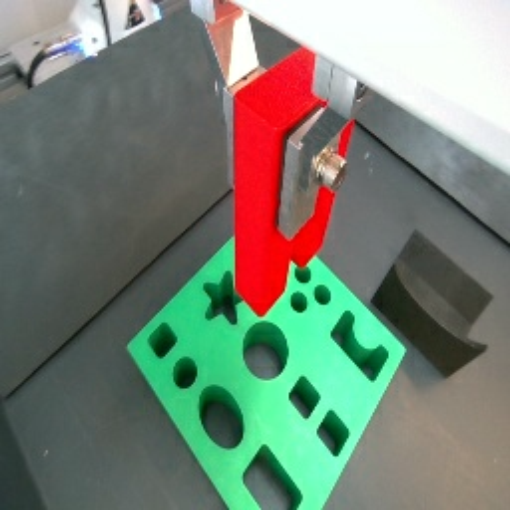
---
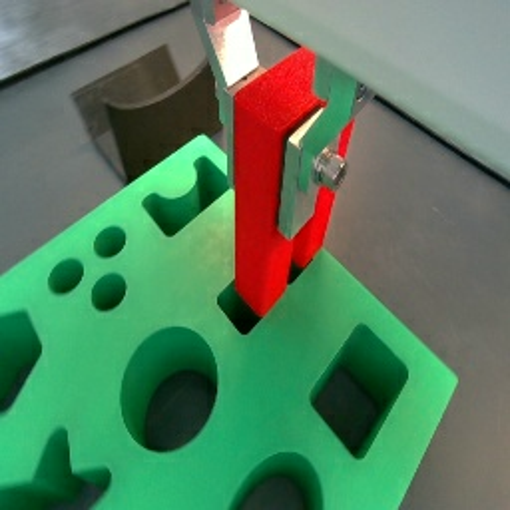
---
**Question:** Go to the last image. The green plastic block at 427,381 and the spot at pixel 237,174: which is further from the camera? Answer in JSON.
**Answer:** {"answer": "green plastic block at 427,381"}

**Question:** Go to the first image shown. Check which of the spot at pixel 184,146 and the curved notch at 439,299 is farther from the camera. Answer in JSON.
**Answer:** {"answer": "spot at pixel 184,146"}

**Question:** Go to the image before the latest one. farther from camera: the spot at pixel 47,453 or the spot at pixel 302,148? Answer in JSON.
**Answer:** {"answer": "spot at pixel 47,453"}

